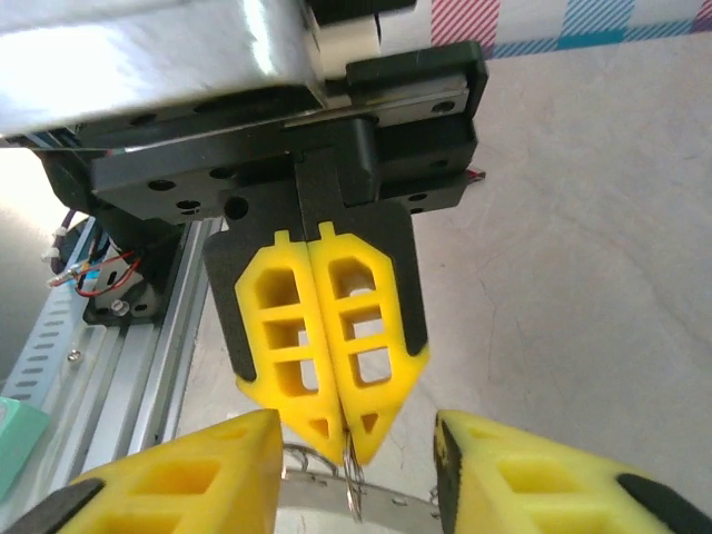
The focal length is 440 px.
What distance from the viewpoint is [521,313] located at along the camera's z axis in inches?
12.80

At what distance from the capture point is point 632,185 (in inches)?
15.37

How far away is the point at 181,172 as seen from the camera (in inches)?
4.22

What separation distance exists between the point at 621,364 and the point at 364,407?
254 millimetres

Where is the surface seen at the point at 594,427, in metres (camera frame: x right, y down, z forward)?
(0.152, 0.099, 0.270)

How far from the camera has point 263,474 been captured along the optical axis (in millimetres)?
78

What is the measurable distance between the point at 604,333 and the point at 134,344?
0.36 m

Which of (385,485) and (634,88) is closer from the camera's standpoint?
(385,485)

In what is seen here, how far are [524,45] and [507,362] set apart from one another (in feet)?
1.63

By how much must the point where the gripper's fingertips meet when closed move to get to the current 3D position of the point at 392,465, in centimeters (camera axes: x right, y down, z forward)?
(2.4, 8.8, 17.8)

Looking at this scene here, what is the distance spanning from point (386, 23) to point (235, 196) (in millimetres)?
554

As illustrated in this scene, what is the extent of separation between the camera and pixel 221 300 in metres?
0.11

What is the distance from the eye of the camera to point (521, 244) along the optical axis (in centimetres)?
36.5

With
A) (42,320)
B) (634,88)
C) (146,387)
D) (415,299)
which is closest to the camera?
(415,299)

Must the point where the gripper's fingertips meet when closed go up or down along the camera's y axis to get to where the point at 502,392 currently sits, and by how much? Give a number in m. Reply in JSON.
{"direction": "down", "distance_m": 0.047}

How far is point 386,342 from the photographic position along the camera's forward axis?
0.11 m

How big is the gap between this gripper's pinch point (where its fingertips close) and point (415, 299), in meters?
0.04

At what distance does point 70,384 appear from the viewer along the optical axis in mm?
333

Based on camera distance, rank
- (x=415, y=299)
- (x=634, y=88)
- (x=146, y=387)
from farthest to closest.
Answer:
1. (x=634, y=88)
2. (x=146, y=387)
3. (x=415, y=299)

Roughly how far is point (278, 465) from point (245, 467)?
0.084 ft

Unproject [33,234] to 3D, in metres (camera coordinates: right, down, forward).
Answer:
(-0.329, -0.036, 0.449)

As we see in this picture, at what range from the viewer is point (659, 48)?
520 mm

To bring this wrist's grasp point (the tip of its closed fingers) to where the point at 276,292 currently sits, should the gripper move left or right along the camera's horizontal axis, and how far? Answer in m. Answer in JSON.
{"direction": "left", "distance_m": 0.021}

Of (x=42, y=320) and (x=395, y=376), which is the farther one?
(x=42, y=320)

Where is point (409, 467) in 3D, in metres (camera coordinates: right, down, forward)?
(0.037, 0.123, 0.269)

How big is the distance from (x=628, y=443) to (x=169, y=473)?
0.28 m

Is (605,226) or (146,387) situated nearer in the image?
(146,387)
